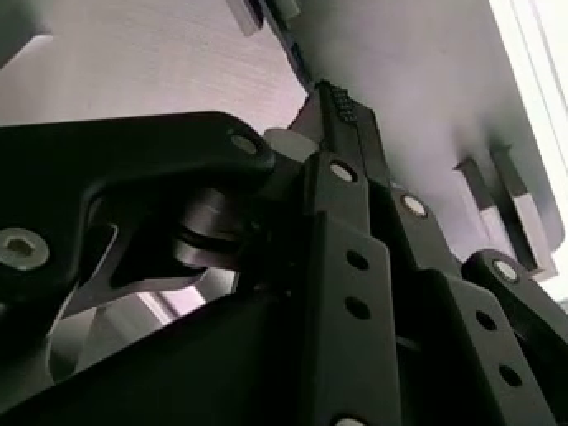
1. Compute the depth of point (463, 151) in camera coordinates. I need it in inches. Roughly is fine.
8 in
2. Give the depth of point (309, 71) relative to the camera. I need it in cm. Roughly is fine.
19 cm
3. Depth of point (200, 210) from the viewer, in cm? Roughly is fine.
11 cm
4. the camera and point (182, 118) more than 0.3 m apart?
No
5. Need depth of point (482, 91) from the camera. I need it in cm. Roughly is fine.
19 cm
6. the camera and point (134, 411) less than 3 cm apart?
No
